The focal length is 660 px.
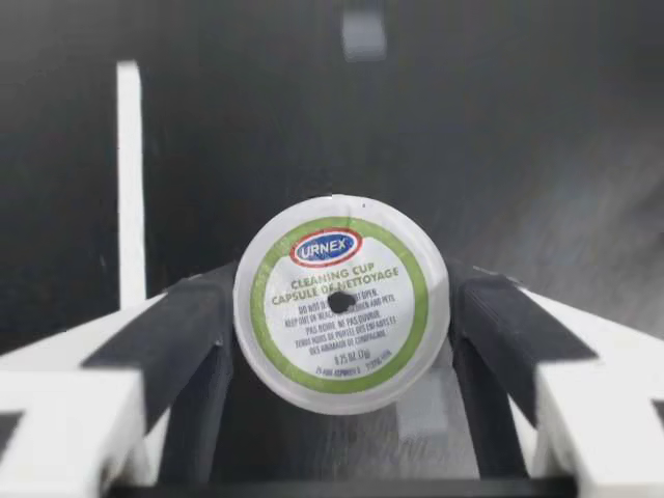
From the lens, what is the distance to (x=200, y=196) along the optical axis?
26.4 centimetres

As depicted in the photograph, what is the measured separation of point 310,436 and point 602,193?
0.16 metres

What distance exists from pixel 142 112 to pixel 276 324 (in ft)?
0.61

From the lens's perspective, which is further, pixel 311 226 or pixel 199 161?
pixel 199 161

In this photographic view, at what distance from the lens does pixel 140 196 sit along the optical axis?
26.2 centimetres

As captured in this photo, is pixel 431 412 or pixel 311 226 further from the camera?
pixel 431 412

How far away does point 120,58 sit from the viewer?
27.8cm

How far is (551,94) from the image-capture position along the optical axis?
0.955ft

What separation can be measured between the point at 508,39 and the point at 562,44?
2.5 centimetres

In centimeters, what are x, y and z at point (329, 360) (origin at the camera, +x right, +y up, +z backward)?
(-0.4, -2.0, -11.5)

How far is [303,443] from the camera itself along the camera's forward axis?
24.0cm

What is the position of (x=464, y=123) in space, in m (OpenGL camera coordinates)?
(0.048, 0.052, -0.283)

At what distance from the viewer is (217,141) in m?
0.27

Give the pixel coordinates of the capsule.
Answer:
[341,303]

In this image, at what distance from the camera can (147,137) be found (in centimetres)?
26.9

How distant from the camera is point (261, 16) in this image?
0.29 metres

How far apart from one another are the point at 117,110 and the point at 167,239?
2.36 inches
